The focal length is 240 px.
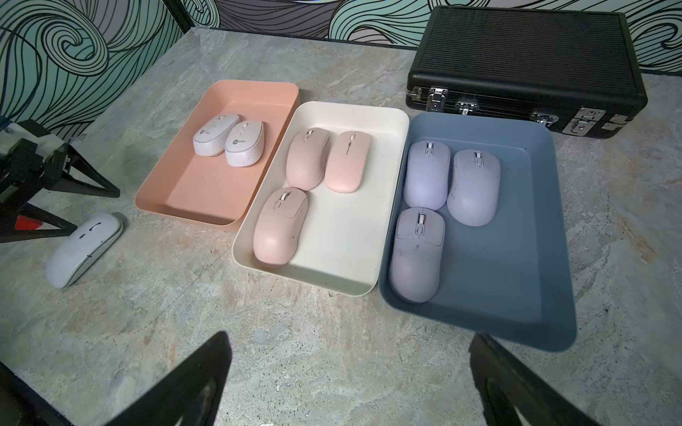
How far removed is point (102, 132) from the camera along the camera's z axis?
509 millimetres

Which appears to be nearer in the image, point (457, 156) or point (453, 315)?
point (453, 315)

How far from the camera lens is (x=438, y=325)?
10.77 inches

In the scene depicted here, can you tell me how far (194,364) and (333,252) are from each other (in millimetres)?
252

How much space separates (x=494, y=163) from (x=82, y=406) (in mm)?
576

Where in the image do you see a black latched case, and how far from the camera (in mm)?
[523,66], 357 mm

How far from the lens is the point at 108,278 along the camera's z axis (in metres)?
0.352

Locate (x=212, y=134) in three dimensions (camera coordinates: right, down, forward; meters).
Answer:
(-0.230, -0.123, 0.412)

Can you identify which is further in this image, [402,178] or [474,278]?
[402,178]

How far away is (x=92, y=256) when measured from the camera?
14.31 inches

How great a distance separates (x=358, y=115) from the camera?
401 millimetres

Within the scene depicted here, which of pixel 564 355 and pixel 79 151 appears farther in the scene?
pixel 79 151

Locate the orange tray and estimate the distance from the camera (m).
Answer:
[207, 191], 0.400 m

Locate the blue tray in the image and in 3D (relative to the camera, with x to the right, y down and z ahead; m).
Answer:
[497, 277], at (0.182, 0.074, 0.287)

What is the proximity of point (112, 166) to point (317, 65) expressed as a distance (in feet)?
1.472

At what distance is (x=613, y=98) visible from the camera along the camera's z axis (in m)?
0.309

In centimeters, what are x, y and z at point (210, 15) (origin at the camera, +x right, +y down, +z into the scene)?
(-36.6, -49.1, 64.4)

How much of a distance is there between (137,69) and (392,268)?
81.7cm

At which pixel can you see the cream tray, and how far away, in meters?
(332, 240), 0.334 meters

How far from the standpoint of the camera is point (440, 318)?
0.273m

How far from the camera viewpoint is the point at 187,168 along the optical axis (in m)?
0.429
